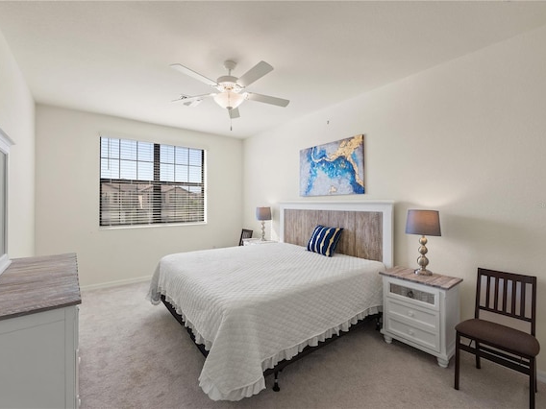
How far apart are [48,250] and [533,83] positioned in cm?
577

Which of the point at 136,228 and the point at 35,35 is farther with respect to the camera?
the point at 136,228

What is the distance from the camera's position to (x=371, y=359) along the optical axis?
7.50 feet

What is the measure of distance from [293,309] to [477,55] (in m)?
2.82

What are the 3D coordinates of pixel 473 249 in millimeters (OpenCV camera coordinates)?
(1858, 416, 2453)

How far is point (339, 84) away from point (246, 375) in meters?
3.02

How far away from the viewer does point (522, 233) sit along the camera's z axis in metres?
2.20

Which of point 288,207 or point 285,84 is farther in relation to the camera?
point 288,207

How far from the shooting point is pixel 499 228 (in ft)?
7.58

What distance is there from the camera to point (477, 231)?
95.9 inches

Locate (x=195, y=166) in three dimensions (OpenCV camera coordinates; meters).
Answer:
(-1.56, -0.76, 5.06)

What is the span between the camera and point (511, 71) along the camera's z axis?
7.42ft

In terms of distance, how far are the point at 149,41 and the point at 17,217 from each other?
228cm

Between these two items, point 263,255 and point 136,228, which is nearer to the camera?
point 263,255

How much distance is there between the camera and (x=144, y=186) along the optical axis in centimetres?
447

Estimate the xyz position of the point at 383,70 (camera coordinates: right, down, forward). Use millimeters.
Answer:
(1138, -1395, 2709)

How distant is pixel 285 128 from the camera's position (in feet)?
14.8

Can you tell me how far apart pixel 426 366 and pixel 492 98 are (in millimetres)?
2407

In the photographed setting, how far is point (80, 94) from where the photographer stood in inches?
126

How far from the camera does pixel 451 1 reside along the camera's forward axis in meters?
1.79

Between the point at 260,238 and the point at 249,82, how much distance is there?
3338 millimetres

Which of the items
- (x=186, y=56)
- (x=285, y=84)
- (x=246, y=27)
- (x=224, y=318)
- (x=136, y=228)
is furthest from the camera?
(x=136, y=228)

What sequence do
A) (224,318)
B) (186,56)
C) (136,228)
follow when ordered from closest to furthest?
(224,318), (186,56), (136,228)
